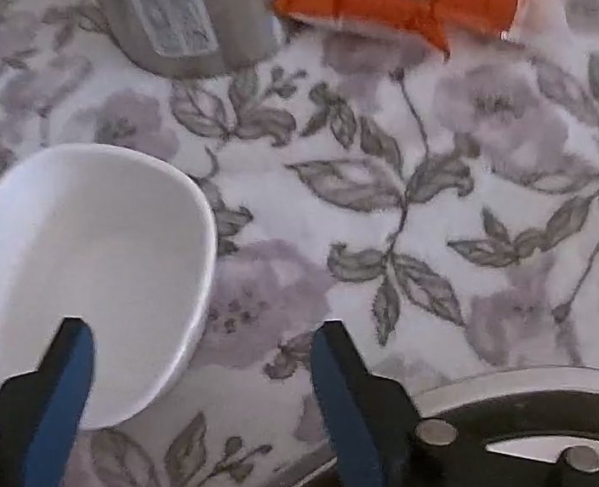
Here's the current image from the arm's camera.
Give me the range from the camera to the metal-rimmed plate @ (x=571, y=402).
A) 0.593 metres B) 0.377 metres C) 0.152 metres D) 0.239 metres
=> C) 0.152 metres
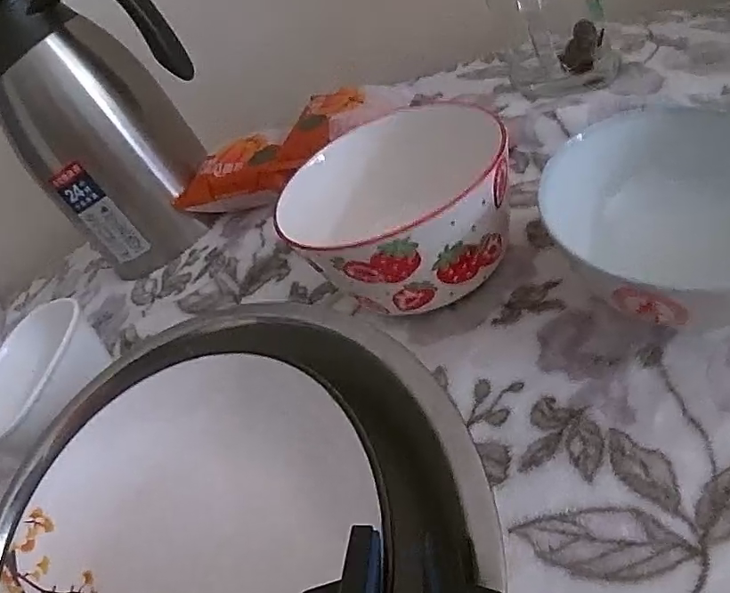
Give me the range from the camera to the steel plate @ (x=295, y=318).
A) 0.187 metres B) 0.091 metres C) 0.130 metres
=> A) 0.187 metres
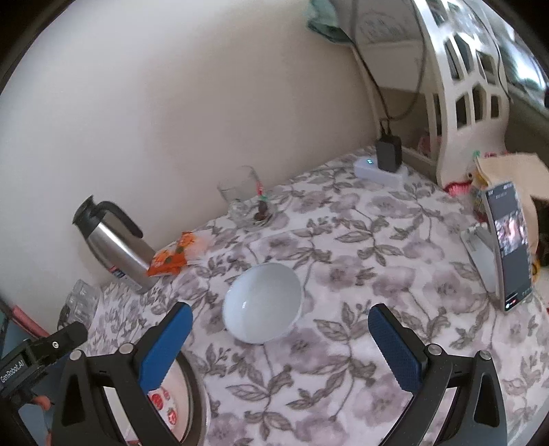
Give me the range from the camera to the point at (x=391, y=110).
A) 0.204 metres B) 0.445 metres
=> B) 0.445 metres
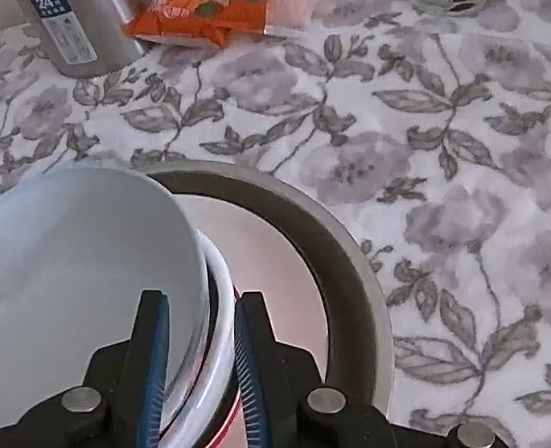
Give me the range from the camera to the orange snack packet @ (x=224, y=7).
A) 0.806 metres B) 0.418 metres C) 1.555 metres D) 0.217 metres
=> B) 0.418 metres
